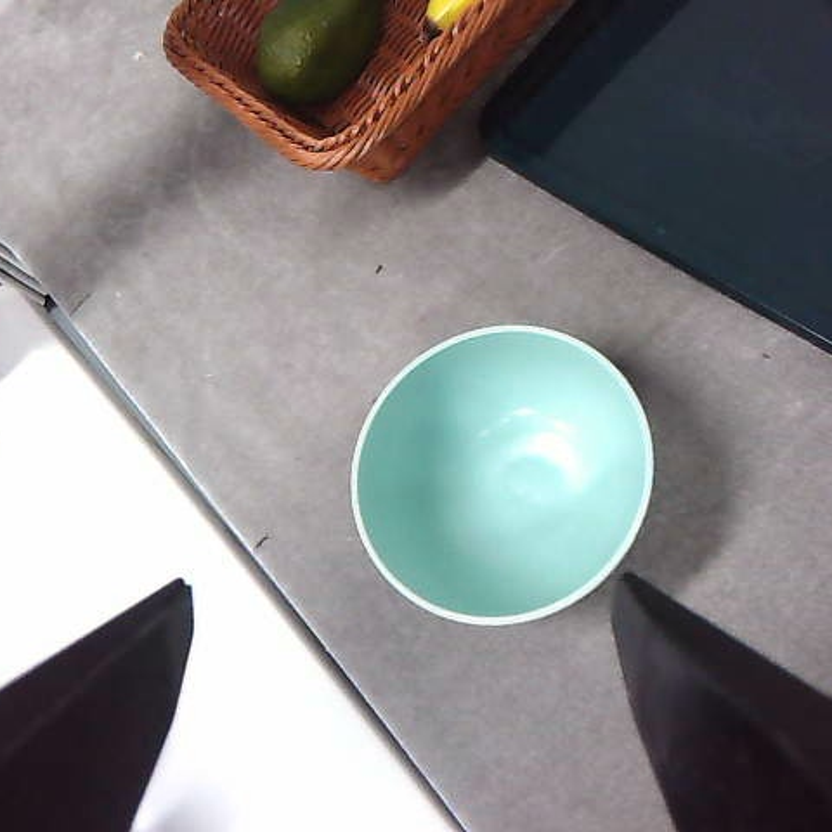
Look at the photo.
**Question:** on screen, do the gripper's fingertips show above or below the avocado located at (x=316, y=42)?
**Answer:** below

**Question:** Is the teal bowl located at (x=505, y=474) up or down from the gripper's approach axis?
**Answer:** down

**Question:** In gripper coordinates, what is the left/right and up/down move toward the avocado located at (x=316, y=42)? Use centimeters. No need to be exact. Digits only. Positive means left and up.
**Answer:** 5, 11

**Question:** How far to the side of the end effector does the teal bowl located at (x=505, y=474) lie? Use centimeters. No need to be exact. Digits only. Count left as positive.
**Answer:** -5

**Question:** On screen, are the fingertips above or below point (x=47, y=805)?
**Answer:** above

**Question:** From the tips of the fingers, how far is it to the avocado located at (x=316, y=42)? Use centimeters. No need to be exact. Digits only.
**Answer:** 41

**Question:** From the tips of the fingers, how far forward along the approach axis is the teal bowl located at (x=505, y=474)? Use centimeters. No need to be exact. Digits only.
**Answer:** 22

